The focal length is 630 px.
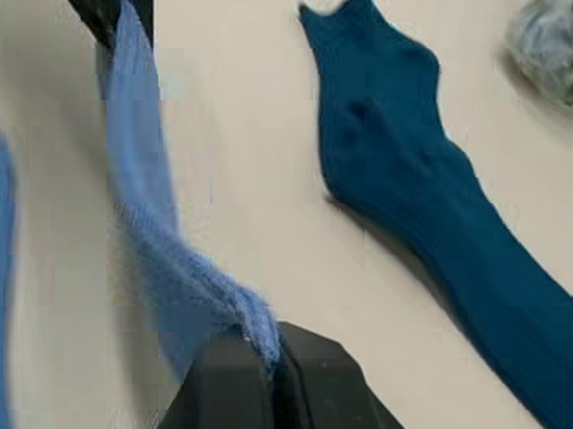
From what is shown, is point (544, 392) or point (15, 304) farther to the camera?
point (544, 392)

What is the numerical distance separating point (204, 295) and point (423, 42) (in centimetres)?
38.8

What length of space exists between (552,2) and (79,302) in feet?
1.271

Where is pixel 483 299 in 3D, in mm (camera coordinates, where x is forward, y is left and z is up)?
(286, -86, -38)

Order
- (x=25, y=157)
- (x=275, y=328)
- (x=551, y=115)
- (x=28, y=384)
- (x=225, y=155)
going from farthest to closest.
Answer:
(x=551, y=115)
(x=225, y=155)
(x=25, y=157)
(x=28, y=384)
(x=275, y=328)

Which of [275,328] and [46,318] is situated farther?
[46,318]

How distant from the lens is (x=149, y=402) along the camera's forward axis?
0.191 meters

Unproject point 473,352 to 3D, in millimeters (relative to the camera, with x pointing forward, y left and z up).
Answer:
(274, -79, -60)

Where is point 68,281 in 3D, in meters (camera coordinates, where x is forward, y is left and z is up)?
(0.209, 0.075, -0.023)

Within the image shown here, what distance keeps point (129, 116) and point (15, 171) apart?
8.8cm

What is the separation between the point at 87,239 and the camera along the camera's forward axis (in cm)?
22.4

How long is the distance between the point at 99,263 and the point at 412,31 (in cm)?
31.6

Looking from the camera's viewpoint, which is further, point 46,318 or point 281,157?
point 281,157

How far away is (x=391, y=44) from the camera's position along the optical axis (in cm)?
41.5

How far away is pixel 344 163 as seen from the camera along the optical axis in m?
0.307

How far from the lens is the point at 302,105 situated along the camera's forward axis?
34.5 centimetres

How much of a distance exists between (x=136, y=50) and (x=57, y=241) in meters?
0.075

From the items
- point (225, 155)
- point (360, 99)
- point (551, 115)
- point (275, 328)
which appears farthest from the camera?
point (551, 115)

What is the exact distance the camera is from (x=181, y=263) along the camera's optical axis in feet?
0.361

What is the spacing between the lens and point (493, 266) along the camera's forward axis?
29.8 centimetres

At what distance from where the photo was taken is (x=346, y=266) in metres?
0.275

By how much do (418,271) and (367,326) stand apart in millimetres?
50

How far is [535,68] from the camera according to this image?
46.9 centimetres
